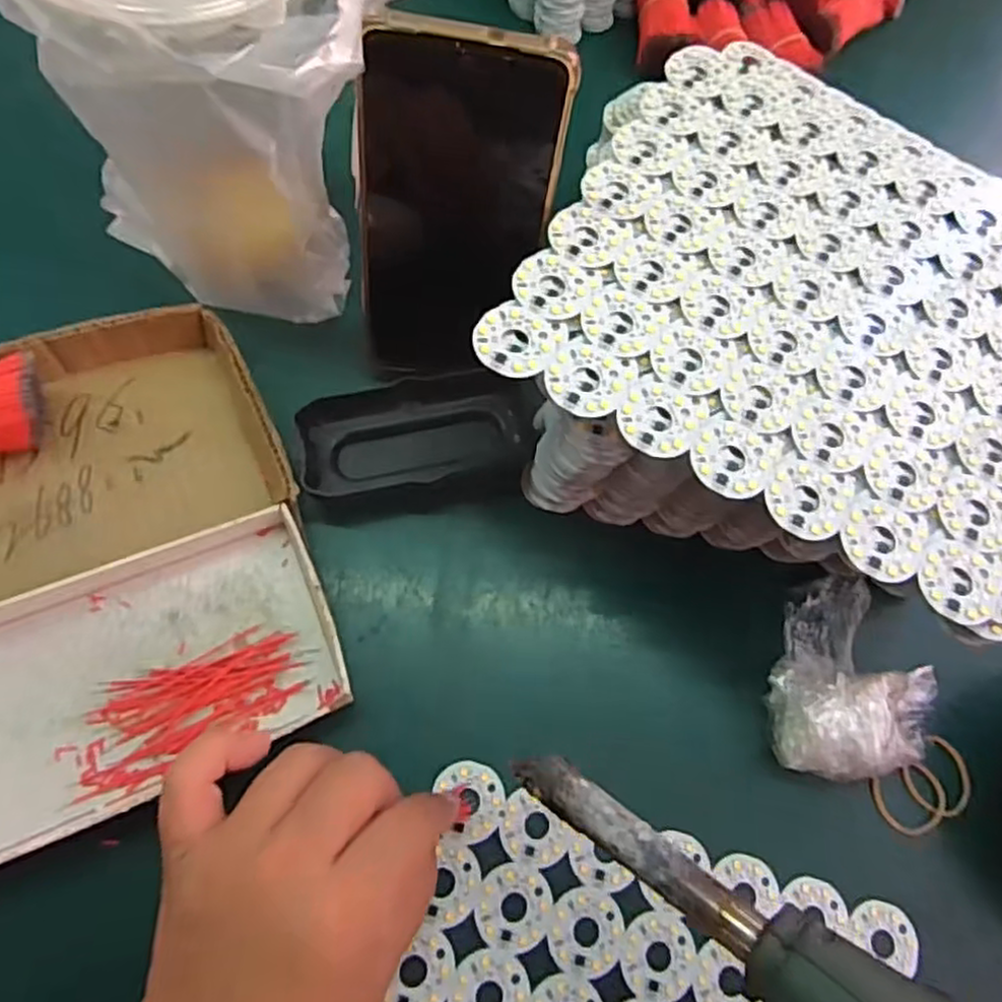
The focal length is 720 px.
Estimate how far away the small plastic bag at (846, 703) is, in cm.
33.7
